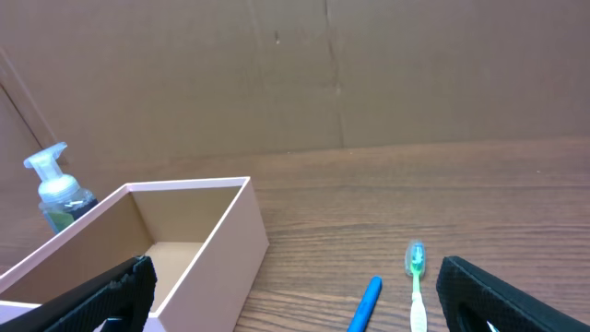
Operator: If a second camera were placed far out along the first camera's view direction, facing back at it, which object would it see as closer, the bottle seen at <68, 199> or the blue pen-like stick seen at <359, 318>?
Robot: The bottle.
Operator: A sideways reach starts at the green toothbrush seen at <415, 253> and ends at the bottle seen at <68, 199>. Which image direction is that, right or left?
Robot: Left.
Operator: After swapping the positions of the bottle seen at <68, 199> and the blue pen-like stick seen at <359, 318> in an editor, which side of the blue pen-like stick seen at <359, 318> is the bottle seen at <68, 199> on, left or right?
Robot: Right.
Operator: If this were one lens of a stereo pair, which would show the larger disparity between left and right images: the blue pen-like stick seen at <359, 318> or the bottle seen at <68, 199>?
Robot: The blue pen-like stick.
Operator: If the green toothbrush seen at <415, 253> were pushed sideways toward the image's nearest edge, would it go right or left?
Robot: Right.
